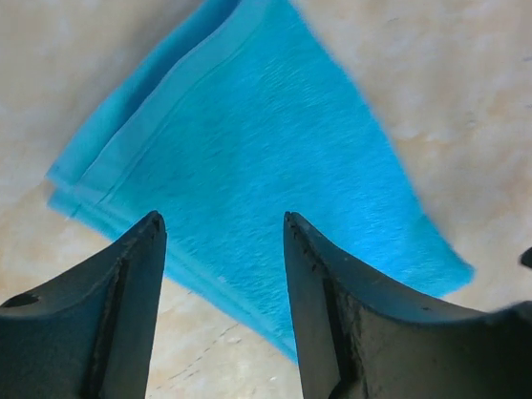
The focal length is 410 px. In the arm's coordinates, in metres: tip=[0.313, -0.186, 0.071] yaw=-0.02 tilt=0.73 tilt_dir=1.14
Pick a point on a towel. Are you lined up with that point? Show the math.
Towel: pixel (232, 138)
Where the gripper would land if it went straight down: (188, 190)
Gap right in the image ≈ 0.022 m
Gap up in the image ≈ 0.023 m
Image right, in the arm's axes = (cos(yaw), sin(yaw)) = (cos(-0.02), sin(-0.02)) = (1.000, -0.020)
Image up, in the arm's axes = (-sin(yaw), cos(yaw)) = (0.020, 1.000)
Move = gap right × image right + gap up × image up = 0.022 × (1.000, -0.020) + 0.023 × (0.020, 1.000) = (0.022, 0.023) m
Target = tip + move = (0.313, -0.186) + (0.022, 0.023) = (0.335, -0.163) m
Distance to move = √(0.022² + 0.023²) = 0.032 m
Lined up (within 0.02 m)? 0.032 ≥ 0.02, so no
